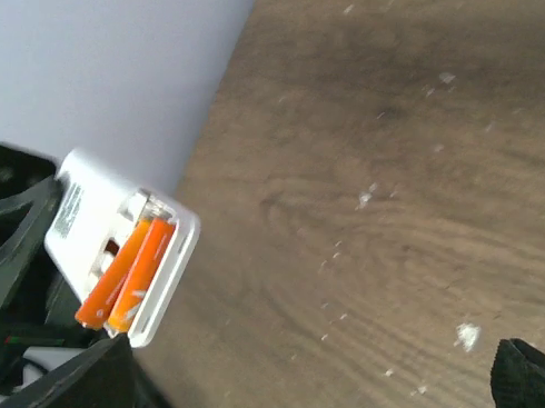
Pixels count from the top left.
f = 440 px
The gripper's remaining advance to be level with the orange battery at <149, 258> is six centimetres.
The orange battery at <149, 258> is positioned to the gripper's left.
